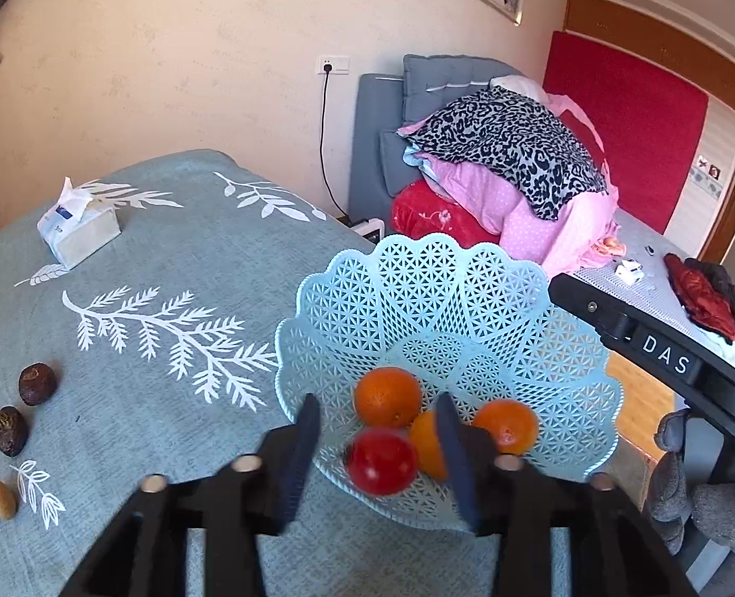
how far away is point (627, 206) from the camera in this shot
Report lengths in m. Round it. approximately 2.34m
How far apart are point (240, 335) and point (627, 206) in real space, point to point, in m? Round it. approximately 3.50m
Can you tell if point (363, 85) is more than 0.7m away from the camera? yes
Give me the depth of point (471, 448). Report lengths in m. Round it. approximately 0.08m
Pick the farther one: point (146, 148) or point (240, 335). point (146, 148)
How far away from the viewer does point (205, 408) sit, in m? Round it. approximately 0.19m
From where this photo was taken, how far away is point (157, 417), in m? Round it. approximately 0.17m
